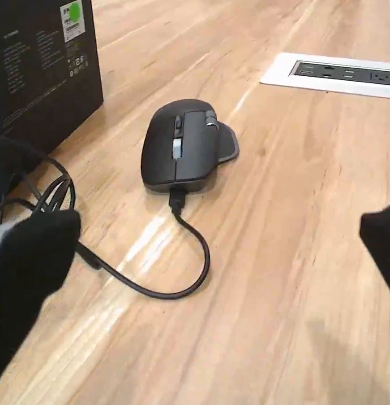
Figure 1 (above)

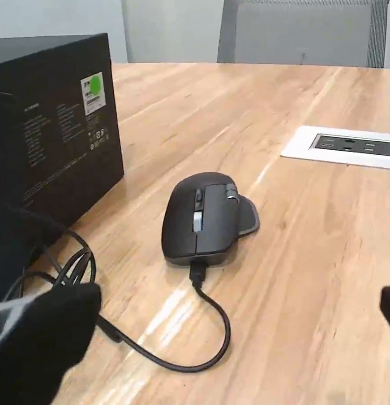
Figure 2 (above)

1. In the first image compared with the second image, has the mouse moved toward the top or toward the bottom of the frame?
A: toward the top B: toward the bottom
A
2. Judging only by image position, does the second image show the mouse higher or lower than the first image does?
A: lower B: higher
A
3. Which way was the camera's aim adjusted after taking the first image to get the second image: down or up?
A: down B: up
B
